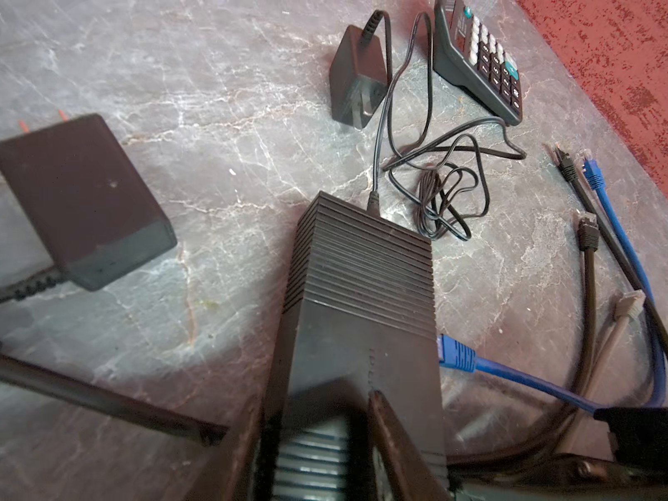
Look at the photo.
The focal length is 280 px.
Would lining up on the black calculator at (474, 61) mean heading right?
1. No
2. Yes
2
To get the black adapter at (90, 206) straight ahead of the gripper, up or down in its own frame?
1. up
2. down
1
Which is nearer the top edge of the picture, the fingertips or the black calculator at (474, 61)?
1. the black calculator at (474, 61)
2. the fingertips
1
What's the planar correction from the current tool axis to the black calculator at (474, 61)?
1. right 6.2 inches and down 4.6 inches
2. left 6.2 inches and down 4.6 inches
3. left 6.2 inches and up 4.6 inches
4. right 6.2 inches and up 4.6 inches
4
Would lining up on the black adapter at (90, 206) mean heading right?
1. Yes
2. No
2
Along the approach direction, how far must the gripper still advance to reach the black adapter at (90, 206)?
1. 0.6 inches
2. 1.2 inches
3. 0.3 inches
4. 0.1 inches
2
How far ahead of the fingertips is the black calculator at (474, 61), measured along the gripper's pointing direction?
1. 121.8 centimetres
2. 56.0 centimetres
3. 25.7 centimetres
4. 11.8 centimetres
3
